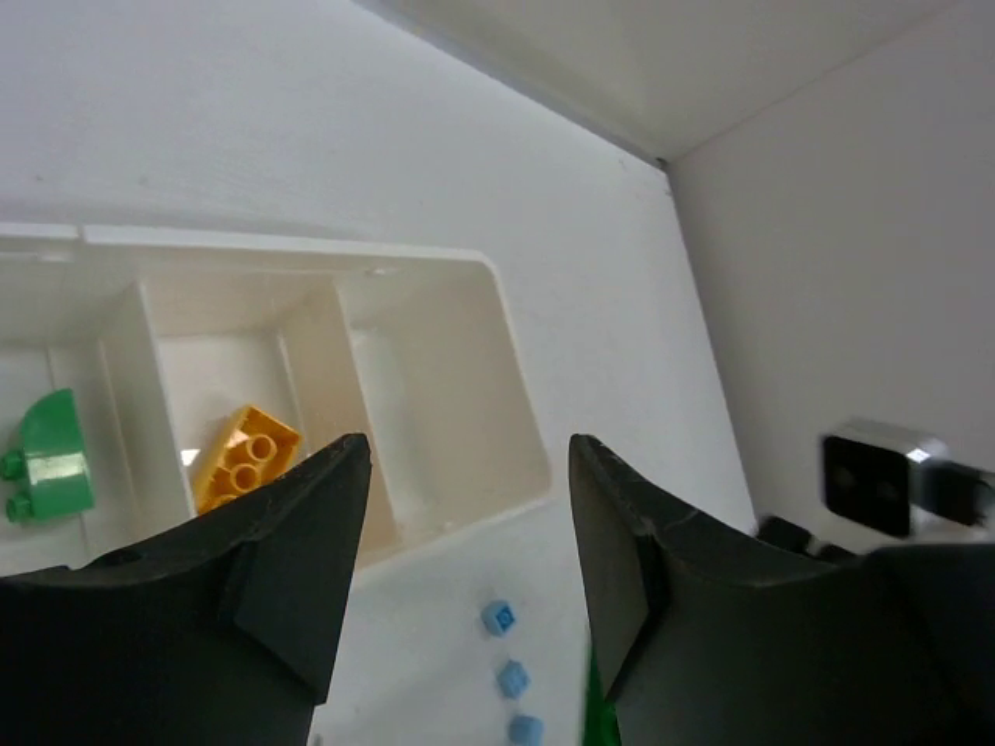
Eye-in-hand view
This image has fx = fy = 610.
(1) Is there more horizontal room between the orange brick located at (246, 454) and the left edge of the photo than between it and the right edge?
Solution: No
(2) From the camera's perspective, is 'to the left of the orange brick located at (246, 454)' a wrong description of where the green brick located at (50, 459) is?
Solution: No
